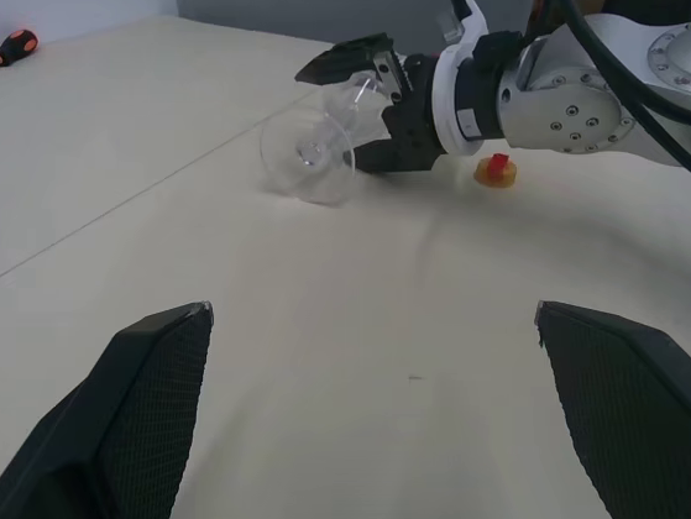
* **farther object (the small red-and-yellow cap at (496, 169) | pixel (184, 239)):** The small red-and-yellow cap at (496, 169)
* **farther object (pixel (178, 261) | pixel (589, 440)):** Pixel (178, 261)
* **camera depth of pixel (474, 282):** 26 cm
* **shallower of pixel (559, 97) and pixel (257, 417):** Pixel (257, 417)
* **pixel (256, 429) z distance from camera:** 19 cm
